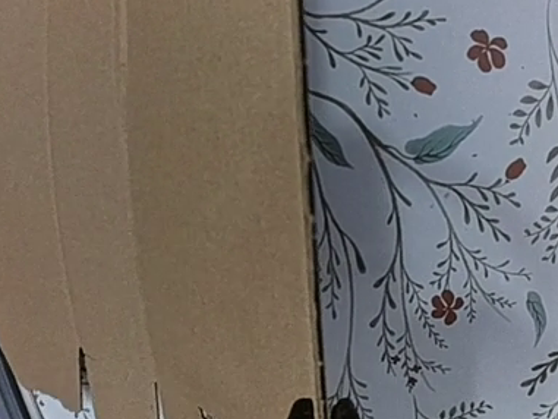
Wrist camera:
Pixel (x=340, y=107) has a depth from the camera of 7.7in.
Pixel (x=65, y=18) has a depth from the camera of 8.2in.
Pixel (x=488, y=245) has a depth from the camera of 7.4in.
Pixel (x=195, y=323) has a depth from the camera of 6.9in.
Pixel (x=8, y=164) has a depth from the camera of 9.3in.
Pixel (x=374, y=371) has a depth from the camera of 8.2in.
